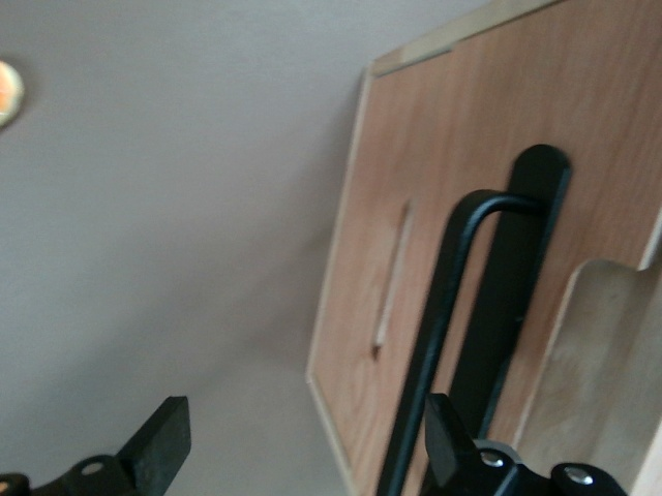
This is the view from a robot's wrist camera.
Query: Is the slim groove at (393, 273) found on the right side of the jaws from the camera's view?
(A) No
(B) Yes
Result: B
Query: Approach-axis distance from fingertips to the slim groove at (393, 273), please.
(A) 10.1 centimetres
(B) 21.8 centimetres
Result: A
